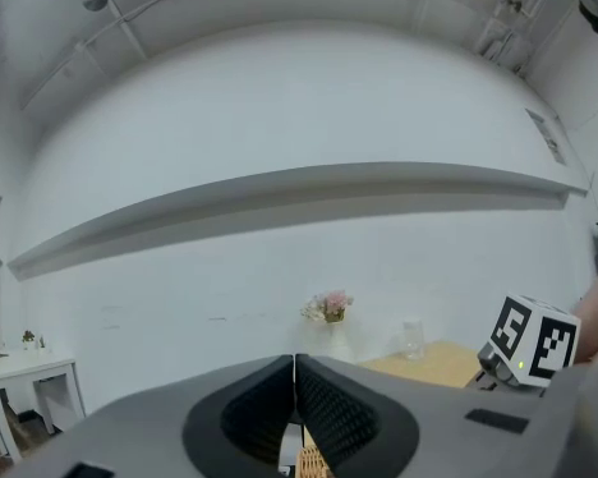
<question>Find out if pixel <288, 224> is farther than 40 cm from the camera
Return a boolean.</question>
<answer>true</answer>
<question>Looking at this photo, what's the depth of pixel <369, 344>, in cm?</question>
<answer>approx. 65.5 cm</answer>
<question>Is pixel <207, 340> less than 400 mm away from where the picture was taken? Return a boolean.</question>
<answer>false</answer>
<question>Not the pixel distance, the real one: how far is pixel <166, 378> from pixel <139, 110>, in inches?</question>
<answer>approx. 56.6 in</answer>
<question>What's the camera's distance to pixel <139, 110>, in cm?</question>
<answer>approx. 82.8 cm</answer>
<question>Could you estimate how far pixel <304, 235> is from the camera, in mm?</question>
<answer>approx. 773 mm</answer>
